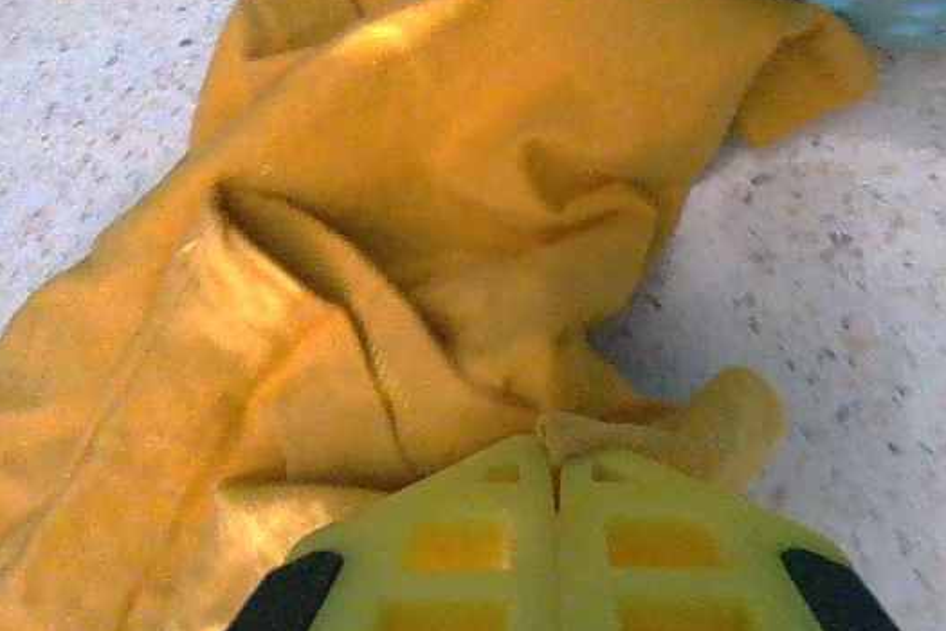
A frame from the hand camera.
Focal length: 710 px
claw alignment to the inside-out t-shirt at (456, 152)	0.021 m to the left, 0.019 m up
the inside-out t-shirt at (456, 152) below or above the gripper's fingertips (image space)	above
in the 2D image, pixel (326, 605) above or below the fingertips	below
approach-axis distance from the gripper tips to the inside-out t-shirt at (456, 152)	0.068 m
